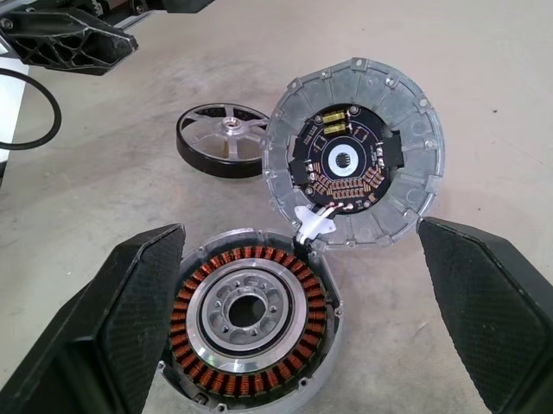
- Camera distance of the spoked rotor at (222, 139)? (in inches) Just the number.
= 10.5
- What is the depth value of the spot at pixel (243, 65)? (in inches) Just the number.
= 16.4
- Is the spot at pixel (90, 188) located more distant from the camera compared to the spot at pixel (129, 339)?
= yep
- How much deeper does the spot at pixel (307, 163) sit in the image than the spot at pixel (522, 268)? (in inches) Just the number.
= 4.4
- From where this photo was taken, how far away is the spot at pixel (55, 249)? (in inches) Just the number.
= 9.8
- How far off is the spot at pixel (500, 318) from whoever took this picture? (in inches) Just the number.
= 2.6
